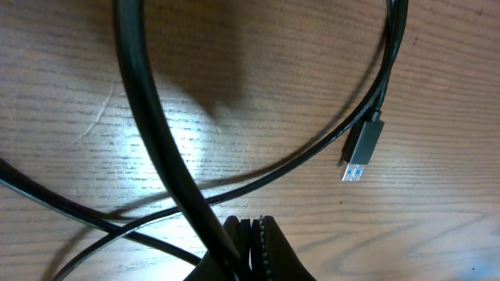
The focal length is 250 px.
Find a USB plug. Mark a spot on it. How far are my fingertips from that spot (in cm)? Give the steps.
Where the fingertips would meet: pixel (249, 230), depth ≈ 9.5 cm
USB plug: pixel (362, 140), depth ≈ 14.5 cm
Forward = object depth - fingertip depth = 14.5 - 9.5 = 5.0 cm
Right of the fingertips ≈ 6.4 cm
Down from the fingertips ≈ -3.4 cm
Straight-line distance = sqrt(forward^2 + right^2 + down^2) = sqrt(5.0^2 + 6.4^2 + (-3.4)^2) = 8.8 cm
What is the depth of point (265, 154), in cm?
13.6
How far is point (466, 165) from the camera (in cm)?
20.5
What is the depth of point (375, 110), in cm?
13.8
